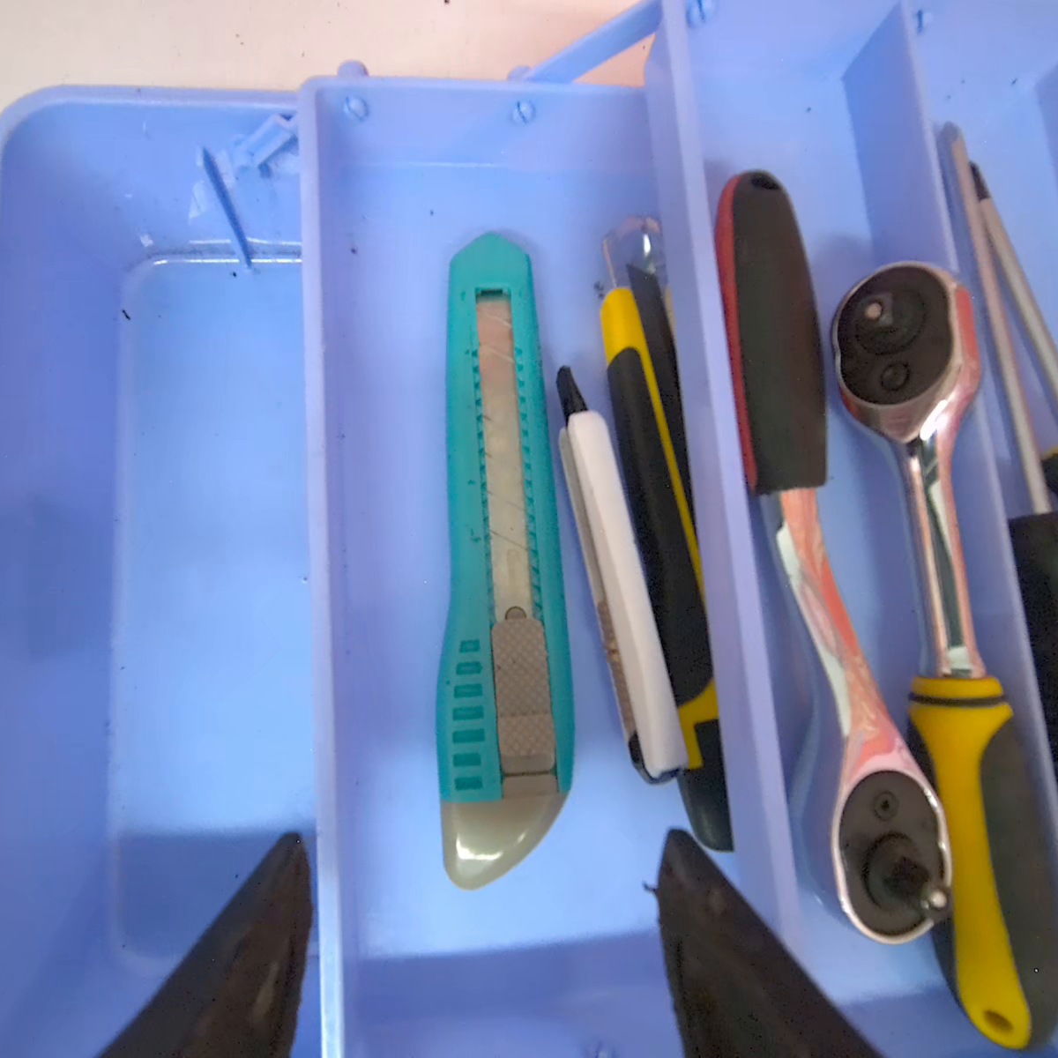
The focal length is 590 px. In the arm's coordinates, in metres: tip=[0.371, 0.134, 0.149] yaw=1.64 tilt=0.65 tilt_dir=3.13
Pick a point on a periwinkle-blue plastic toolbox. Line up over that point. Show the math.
Periwinkle-blue plastic toolbox: pixel (193, 570)
Going straight down, the gripper lands at: (454, 794)
Offset right in the picture ≈ -0.096 m
Offset up in the picture ≈ 0.059 m
Picture right, in the arm's axes = (cos(yaw), sin(yaw)) = (cos(1.64), sin(1.64)) = (-0.069, 0.998)
Picture up, in the arm's axes = (-sin(yaw), cos(yaw)) = (-0.998, -0.069)
Move = offset right * picture right + offset up * picture up = -0.096 * (-0.069, 0.998) + 0.059 * (-0.998, -0.069) = (-0.052, -0.100) m
Target = tip + move = (0.371, 0.134) + (-0.052, -0.100) = (0.319, 0.034) m
Length of the move = sqrt((-0.052)^2 + (-0.100)^2) = 0.113 m
Lined up before moving (within 0.02 m)? 0.113 >= 0.02, so no
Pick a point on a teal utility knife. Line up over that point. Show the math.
Teal utility knife: pixel (504, 681)
Going straight down, the gripper lands at: (454, 794)
Offset right in the picture ≈ 0.012 m
Offset up in the picture ≈ 0.024 m
Picture right, in the arm's axes = (cos(yaw), sin(yaw)) = (cos(1.64), sin(1.64)) = (-0.069, 0.998)
Picture up, in the arm's axes = (-sin(yaw), cos(yaw)) = (-0.998, -0.069)
Move = offset right * picture right + offset up * picture up = 0.012 * (-0.069, 0.998) + 0.024 * (-0.998, -0.069) = (-0.025, 0.010) m
Target = tip + move = (0.371, 0.134) + (-0.025, 0.010) = (0.346, 0.144) m
Length of the move = sqrt((-0.025)^2 + 0.010^2) = 0.027 m
Lined up before moving (within 0.02 m)? 0.027 >= 0.02, so no
